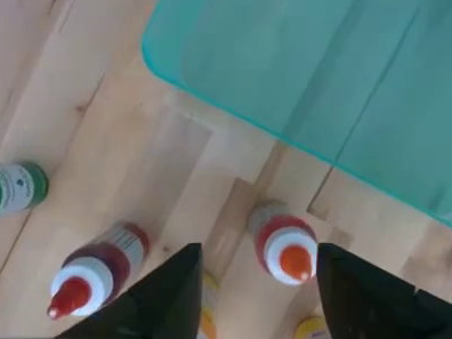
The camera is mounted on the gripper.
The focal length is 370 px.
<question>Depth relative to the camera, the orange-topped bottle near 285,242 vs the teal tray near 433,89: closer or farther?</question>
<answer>closer</answer>
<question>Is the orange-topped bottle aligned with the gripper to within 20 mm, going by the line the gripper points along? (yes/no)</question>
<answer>no</answer>
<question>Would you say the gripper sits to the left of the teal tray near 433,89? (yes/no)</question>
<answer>yes</answer>
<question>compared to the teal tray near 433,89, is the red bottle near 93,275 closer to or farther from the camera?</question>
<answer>closer</answer>
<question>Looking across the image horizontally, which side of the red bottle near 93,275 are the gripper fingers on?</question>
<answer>right</answer>
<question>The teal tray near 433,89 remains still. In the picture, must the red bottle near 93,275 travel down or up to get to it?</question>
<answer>up</answer>
